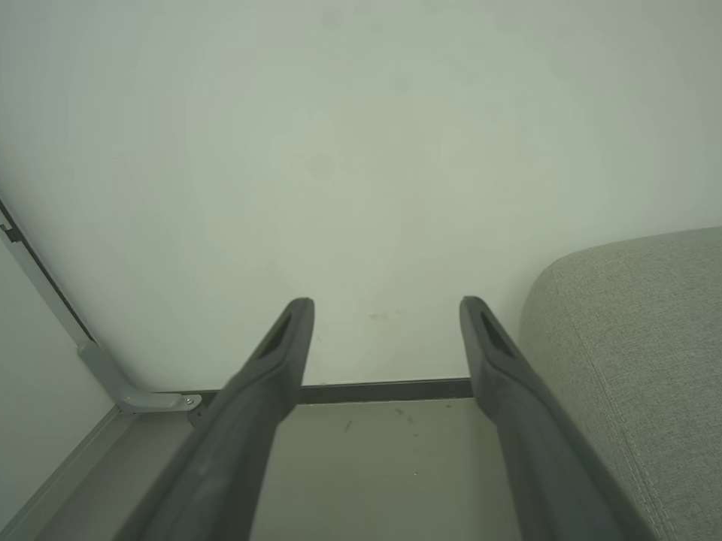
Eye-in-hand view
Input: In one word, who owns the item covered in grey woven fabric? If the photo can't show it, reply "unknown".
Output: Unknown
Input: Compute the norm of the vector from the spot at pixel 22,479 to the seat at pixel 717,361. Round it.
Output: around 41 inches
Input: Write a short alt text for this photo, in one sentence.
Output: Two gripper fingers reach toward a plain pale wall, with a grey fabric-covered object on the right.
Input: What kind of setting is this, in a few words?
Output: Indoors, by a plain wall
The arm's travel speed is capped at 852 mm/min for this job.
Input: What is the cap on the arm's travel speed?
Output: 852 mm/min
